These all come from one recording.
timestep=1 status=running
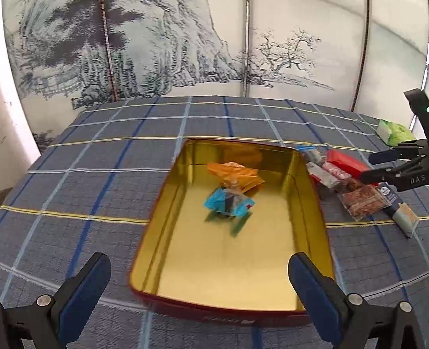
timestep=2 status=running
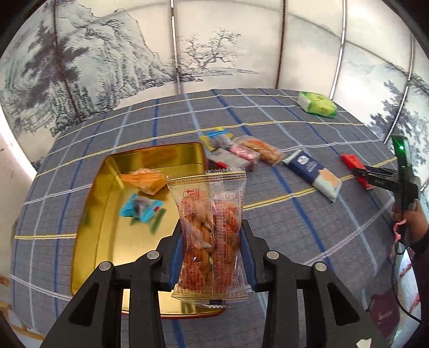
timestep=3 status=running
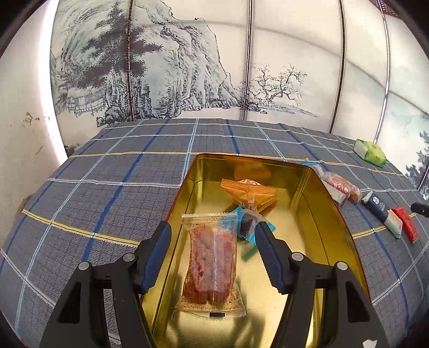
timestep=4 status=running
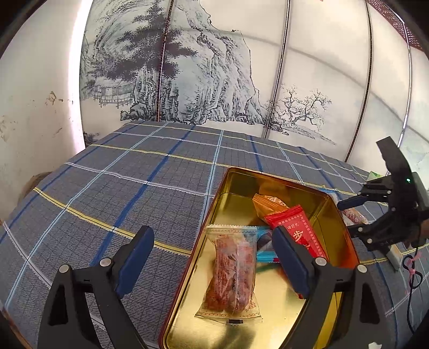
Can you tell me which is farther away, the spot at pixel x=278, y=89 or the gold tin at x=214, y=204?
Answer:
the spot at pixel x=278, y=89
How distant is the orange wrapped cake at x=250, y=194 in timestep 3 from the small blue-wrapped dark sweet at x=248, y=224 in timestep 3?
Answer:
1.7 inches
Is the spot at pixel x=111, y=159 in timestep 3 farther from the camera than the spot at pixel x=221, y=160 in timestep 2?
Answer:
yes
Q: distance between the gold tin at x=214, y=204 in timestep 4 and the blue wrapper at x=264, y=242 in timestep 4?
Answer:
2.7 inches
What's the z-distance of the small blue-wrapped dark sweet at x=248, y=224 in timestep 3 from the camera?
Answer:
6.6 inches
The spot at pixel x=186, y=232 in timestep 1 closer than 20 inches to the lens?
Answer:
yes
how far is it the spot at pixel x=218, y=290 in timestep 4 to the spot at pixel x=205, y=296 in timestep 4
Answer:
0.5 inches
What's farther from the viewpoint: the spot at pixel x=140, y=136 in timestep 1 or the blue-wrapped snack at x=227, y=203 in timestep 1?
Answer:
the spot at pixel x=140, y=136 in timestep 1
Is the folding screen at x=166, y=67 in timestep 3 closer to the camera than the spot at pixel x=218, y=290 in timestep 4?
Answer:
no
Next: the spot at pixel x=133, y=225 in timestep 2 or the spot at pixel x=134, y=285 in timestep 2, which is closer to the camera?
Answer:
the spot at pixel x=134, y=285 in timestep 2
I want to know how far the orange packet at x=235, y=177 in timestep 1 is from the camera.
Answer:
11.2 inches
